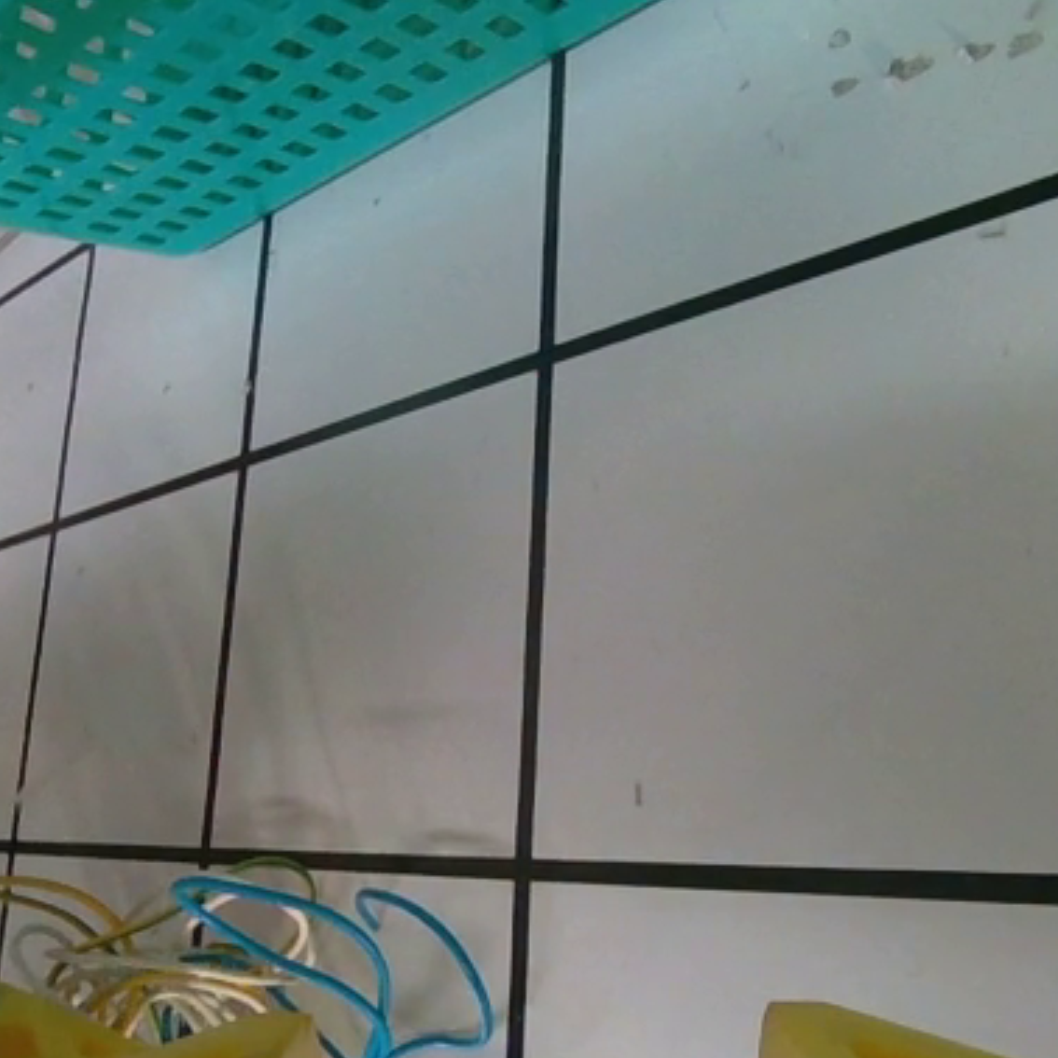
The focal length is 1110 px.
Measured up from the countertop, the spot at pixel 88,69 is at 7.2 cm.
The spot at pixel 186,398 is 0.0 cm above the countertop.
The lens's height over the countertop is 15.7 cm.
